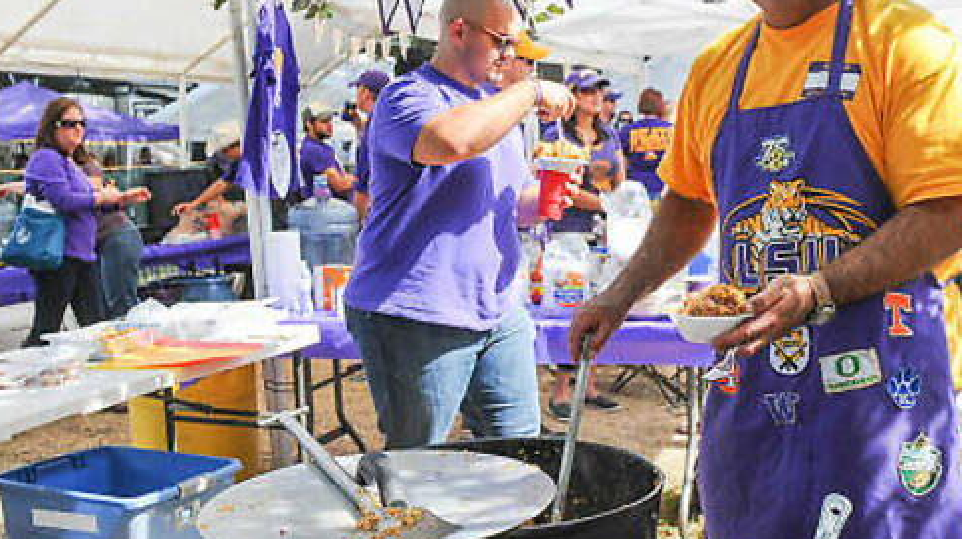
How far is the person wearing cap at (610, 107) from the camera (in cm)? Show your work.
Endpoints: (614, 86), (605, 125)
Real size ≈ 28.6 cm
Size in pixels = √((614 - 605)² + (125 - 86)²) = 40 px
Focal length ≈ 1060 px
Distance from the camera = focal length × real size / size in pixels = 1060 × 28.6 / 40 = 757.9 cm
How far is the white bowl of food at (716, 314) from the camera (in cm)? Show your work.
Endpoints: (679, 333), (745, 293)
Real size ≈ 12.1 cm
Size in pixels = √((745 - 679)² + (333 - 293)²) = 77 px
Distance from the camera = focal length × real size / size in pixels = 1060 × 12.1 / 77 = 166.6 cm
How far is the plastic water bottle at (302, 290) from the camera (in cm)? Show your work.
Endpoints: (302, 259), (305, 316)
Real size ≈ 23.8 cm
Size in pixels = √((305 - 302)² + (316 - 259)²) = 57 px
Distance from the camera = focal length × real size / size in pixels = 1060 × 23.8 / 57 = 442.6 cm
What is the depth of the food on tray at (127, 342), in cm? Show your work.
Endpoints: (99, 345), (152, 337)
Real size ≈ 18.8 cm
Size in pixels = √((152 - 99)² + (345 - 337)²) = 54 px
Distance from the camera = focal length × real size / size in pixels = 1060 × 18.8 / 54 = 369.0 cm
